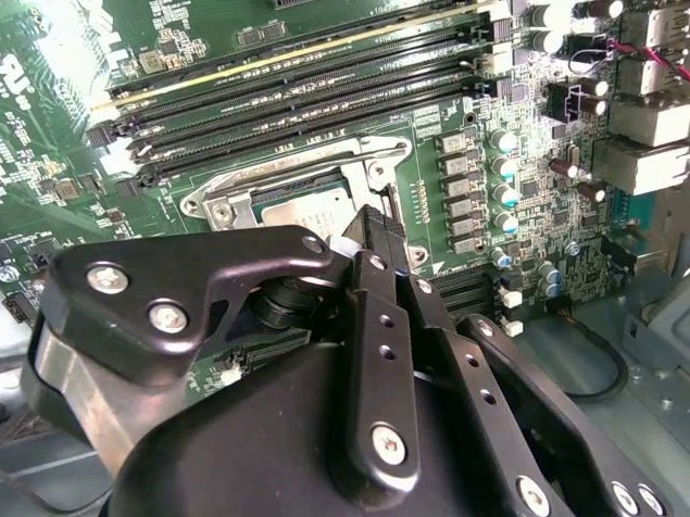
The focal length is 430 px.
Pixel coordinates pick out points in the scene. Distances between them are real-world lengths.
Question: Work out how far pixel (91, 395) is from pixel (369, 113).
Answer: 14.5 centimeters.

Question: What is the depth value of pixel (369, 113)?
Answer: 17.7 centimeters.

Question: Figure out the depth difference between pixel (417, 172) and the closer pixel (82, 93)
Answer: 3.5 centimeters.

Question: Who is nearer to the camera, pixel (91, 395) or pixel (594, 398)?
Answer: Pixel (91, 395).

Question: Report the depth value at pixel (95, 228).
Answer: 18.4 centimeters.

